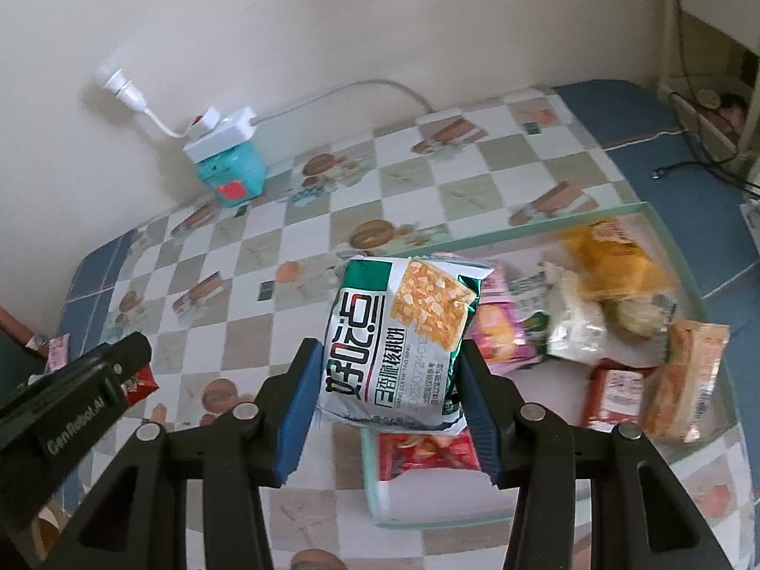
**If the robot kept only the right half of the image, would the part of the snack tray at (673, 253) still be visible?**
yes

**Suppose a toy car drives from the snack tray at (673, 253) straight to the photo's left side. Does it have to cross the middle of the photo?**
yes

